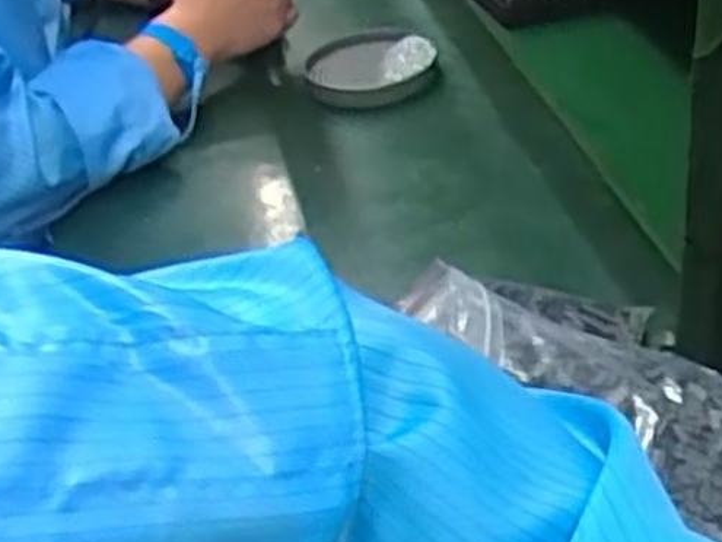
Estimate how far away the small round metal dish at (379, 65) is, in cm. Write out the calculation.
Opposite edges: (305, 84), (438, 52)
Physical size ~ 10.9 cm
Size in pixels = sqrt((438 - 305)**2 + (84 - 52)**2) = 137 px
Focal length ~ 1100 px
Distance = focal length * physical size / size in pixels = 1100 * 10.9 / 137 = 87.5 cm
